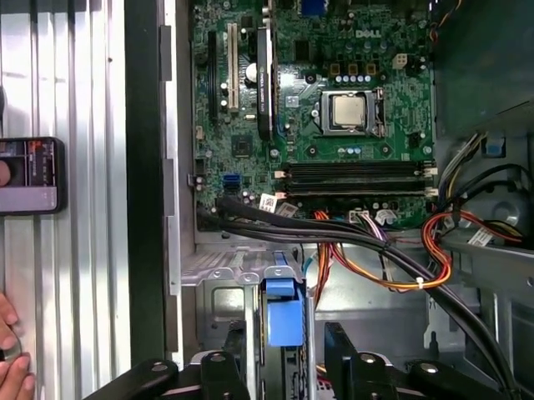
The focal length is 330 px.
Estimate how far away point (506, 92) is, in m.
0.245
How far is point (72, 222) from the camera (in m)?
0.349
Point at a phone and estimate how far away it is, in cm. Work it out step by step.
Position in the image: (32, 162)
Endpoints: (31, 138), (33, 214)
Apparent size = sqrt((33 - 31)^2 + (214 - 138)^2) = 76 px
Actual size: about 7.9 cm
Distance from the camera = focal length * actual size / apparent size = 330 * 7.9 / 76 = 34.3 cm
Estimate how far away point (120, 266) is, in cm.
35.0
